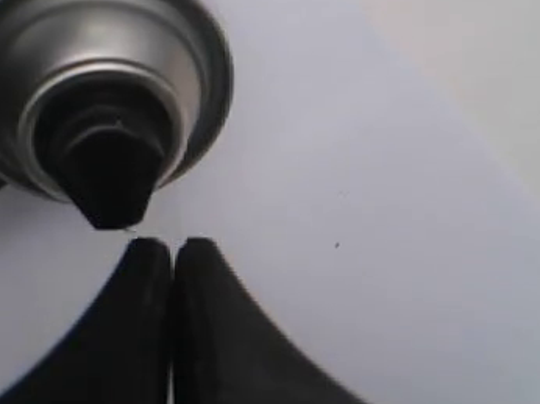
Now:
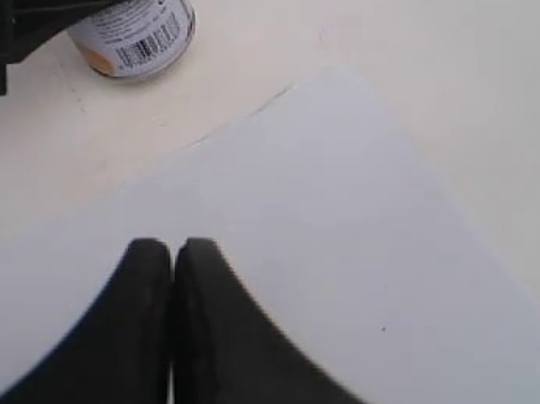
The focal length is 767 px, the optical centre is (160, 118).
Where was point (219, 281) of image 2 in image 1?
on the gripper
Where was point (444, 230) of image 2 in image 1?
[411, 105]
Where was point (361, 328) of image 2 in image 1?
[313, 243]
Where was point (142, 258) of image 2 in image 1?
on the gripper
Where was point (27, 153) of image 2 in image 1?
out of view
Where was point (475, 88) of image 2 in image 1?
out of view
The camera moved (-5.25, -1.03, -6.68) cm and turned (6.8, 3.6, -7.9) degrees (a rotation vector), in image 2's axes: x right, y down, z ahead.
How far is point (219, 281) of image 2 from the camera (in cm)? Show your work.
Match in image 1: it moves with the camera, so can't triangulate
Depth ~ 10.0 cm
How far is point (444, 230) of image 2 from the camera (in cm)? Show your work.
Match in image 1: (411, 105)
Lens distortion: small
With the camera's turn undone = (411, 105) rotated by (-6.8, -3.6, 7.9) degrees = (354, 227)
Parallax in x = 354 - 444 = -90 px
Pixels from centre = 354 - 160 = 194 px
Depth = (focal length * move right - pixels from centre * move ahead) / parallax = (767 * (-5.25) - 194 * (-6.68)) / (-90) = (-4026.75 - (-1295.92)) / (-90) = -2730.83 / (-90) = 30.3 cm
